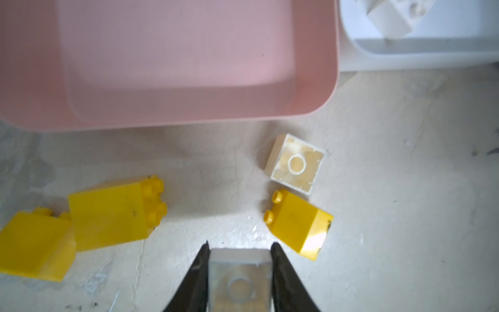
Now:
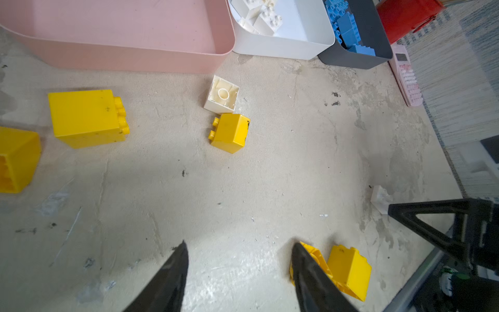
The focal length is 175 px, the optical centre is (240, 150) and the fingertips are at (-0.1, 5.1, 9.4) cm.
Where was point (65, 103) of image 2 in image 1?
[87, 206]
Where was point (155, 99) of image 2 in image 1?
[200, 159]
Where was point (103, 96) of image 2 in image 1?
[128, 194]
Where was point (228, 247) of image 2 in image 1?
out of view
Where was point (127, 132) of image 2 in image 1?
[163, 212]
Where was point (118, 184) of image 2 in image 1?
[154, 269]
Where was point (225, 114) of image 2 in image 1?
[294, 193]
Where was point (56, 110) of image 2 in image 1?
[78, 214]
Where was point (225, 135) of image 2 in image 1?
[291, 234]
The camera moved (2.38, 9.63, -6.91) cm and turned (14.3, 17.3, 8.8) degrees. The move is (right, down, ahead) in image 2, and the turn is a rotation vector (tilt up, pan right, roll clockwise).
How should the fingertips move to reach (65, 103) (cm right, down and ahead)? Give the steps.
Same point in image 1: (87, 206)
Lens distortion: small
Without the rotation = (87, 206) rotated by (-14.3, -17.3, -8.8) degrees = (-73, 352)
Shift in y = 352 - 103 = 249 px
Pixels from centre = 352 - 150 = 202 px
Depth = (focal length · move down - pixels from centre · move ahead) / shift = (175 · 9.63 - 202 · (-6.91)) / 249 = (1685.25 - (-1395.82)) / 249 = 3081.07 / 249 = 12.4 cm
Right of the camera ≈ -12.4 cm
Down from the camera ≈ -3.1 cm
Offset = (right, down, depth) - fingertips = (-12.4, -3.1, 12.4) - (-0.1, 5.1, 9.4) = (-12.3, -8.2, 3.0) cm
Between the fingers? no
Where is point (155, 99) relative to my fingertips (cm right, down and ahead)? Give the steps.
Same point in image 1: (200, 159)
Lens distortion: small
Without the rotation = (200, 159) rotated by (-14.3, -17.3, -8.8) degrees = (140, 221)
Shift in y = 221 - 99 = 122 px
Pixels from centre = 221 - 150 = 71 px
Depth = (focal length · move down - pixels from centre · move ahead) / shift = (175 · 9.63 - 71 · (-6.91)) / 122 = (1685.25 - (-490.61)) / 122 = 2175.86 / 122 = 17.8 cm
Right of the camera ≈ -8.6 cm
Down from the camera ≈ -4.9 cm
Offset = (right, down, depth) - fingertips = (-8.6, -4.9, 17.8) - (-0.1, 5.1, 9.4) = (-8.5, -10.0, 8.4) cm
Between the fingers? no
